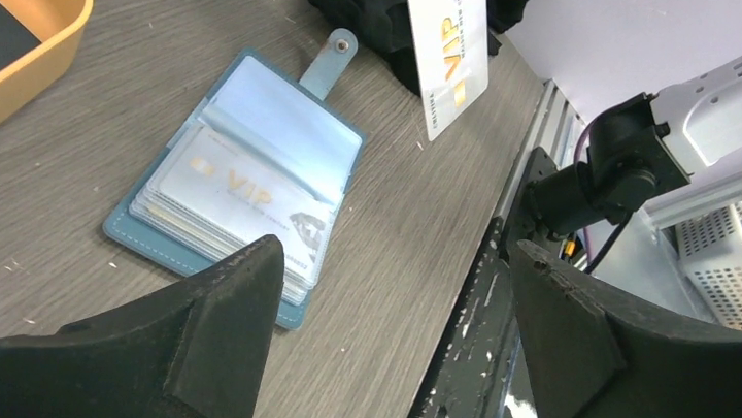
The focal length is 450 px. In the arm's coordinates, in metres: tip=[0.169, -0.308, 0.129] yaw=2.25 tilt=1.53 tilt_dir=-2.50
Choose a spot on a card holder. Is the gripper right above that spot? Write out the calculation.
Card holder: pixel (266, 129)
Where the gripper would land: (246, 336)
Gap right in the picture: about -0.021 m (as if seen from straight overhead; perspective puts the point's pixel right of the landing spot)
Gap up in the picture: about 0.117 m
Picture right, in the arm's axes = (cos(yaw), sin(yaw)) = (cos(2.25), sin(2.25)) = (-0.628, 0.778)
Picture up, in the arm's axes = (-sin(yaw), cos(yaw)) = (-0.778, -0.628)
Move = gap right * picture right + gap up * picture up = -0.021 * (-0.628, 0.778) + 0.117 * (-0.778, -0.628) = (-0.078, -0.090) m
New position = tip + move = (0.169, -0.308) + (-0.078, -0.090) = (0.091, -0.398) m
Length of the move = sqrt((-0.078)^2 + (-0.090)^2) = 0.119 m
Lined up (within 0.02 m)? 0.119 >= 0.02, so no
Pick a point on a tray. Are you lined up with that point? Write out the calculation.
Tray: pixel (65, 7)
Where the gripper would land: (246, 336)
Gap right in the picture: about -0.130 m
Gap up in the picture: about 0.119 m
Picture right, in the arm's axes = (cos(yaw), sin(yaw)) = (cos(2.25), sin(2.25)) = (-0.628, 0.778)
Picture up, in the arm's axes = (-sin(yaw), cos(yaw)) = (-0.778, -0.628)
Move = gap right * picture right + gap up * picture up = -0.130 * (-0.628, 0.778) + 0.119 * (-0.778, -0.628) = (-0.011, -0.176) m
New position = tip + move = (0.169, -0.308) + (-0.011, -0.176) = (0.158, -0.484) m
Length of the move = sqrt((-0.011)^2 + (-0.176)^2) = 0.176 m
Lined up (within 0.02 m)? 0.176 >= 0.02, so no
